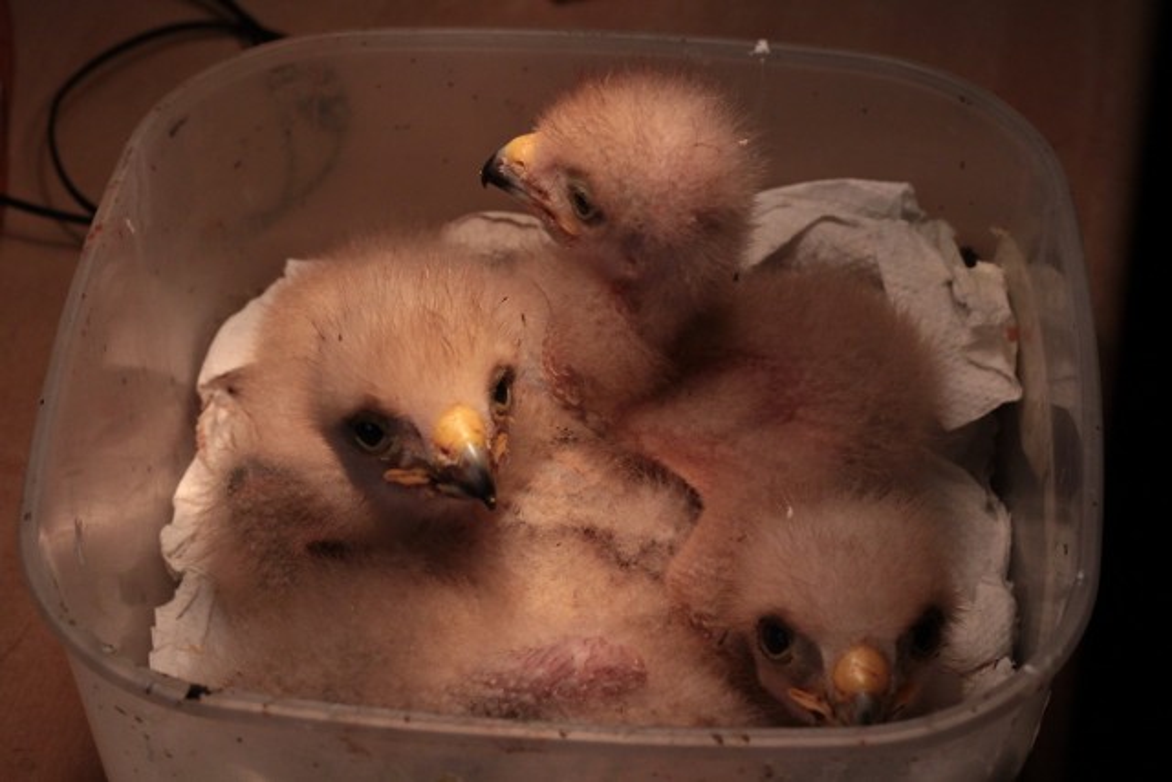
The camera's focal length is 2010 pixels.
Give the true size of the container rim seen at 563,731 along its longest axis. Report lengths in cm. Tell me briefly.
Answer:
Approximately 19.0 cm.
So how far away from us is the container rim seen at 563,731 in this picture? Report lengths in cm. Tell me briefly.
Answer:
About 33.0 cm from the camera.
